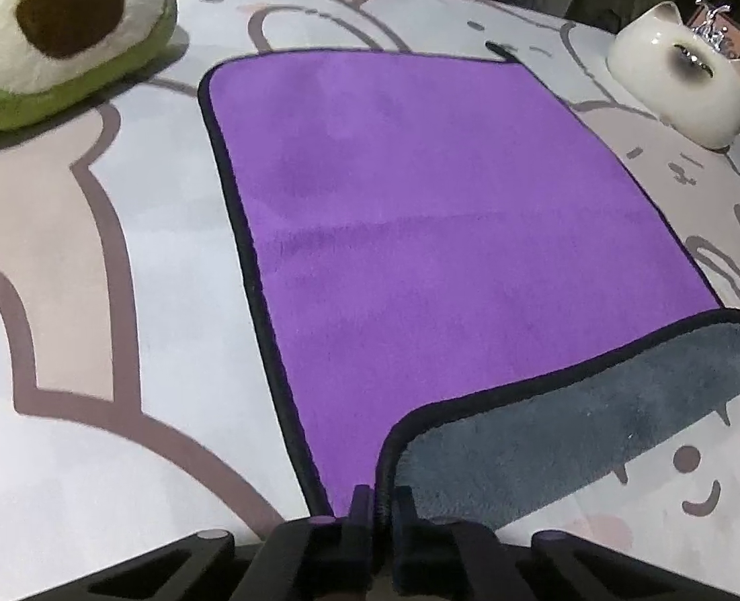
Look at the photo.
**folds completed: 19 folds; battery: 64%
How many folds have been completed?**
19 folds have been completed.

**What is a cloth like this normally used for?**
It is normally used for wiping, drying or cleaning surfaces.

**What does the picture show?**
A gripper holds the folded-over corner of a purple and grey cloth with black edging, on a surface printed with cartoon animals, with an avocado plush and a white cat-shaped ornament nearby.

**What's the depth to the towel at (439, 214) in centimeters? Round it.**
26

**depth from camera for the point at (16, 268)
Answer in centimeters. Round it.**
19

